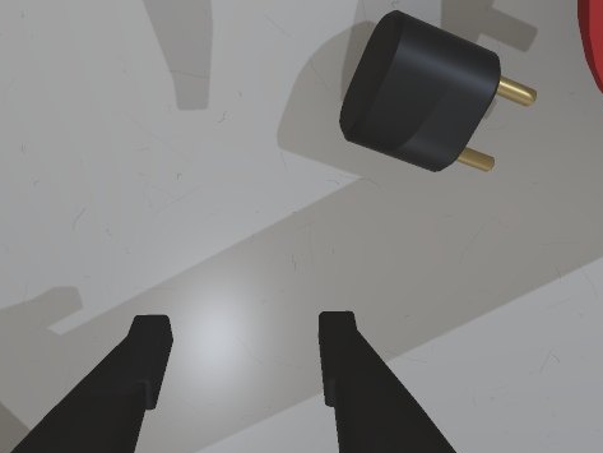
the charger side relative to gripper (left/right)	Right.
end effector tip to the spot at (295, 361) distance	7.6 centimetres.
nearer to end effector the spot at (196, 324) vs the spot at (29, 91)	The spot at (196, 324).
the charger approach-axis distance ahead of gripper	2.3 centimetres.
